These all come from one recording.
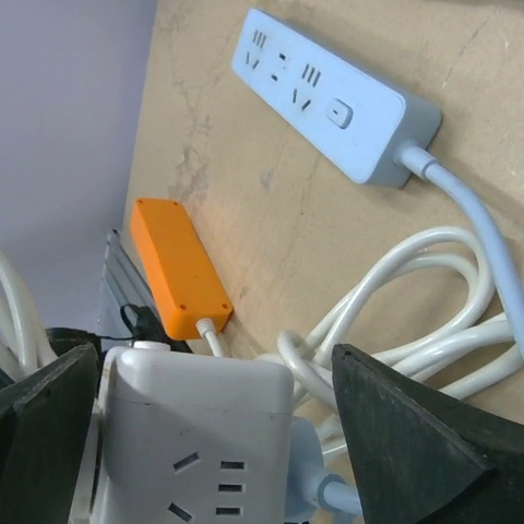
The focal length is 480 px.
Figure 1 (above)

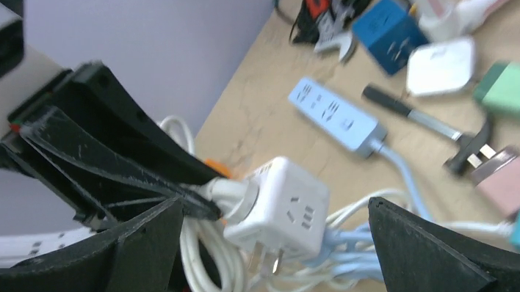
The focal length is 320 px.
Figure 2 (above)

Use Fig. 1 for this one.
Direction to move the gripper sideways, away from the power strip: left.
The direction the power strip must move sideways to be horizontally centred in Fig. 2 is left.
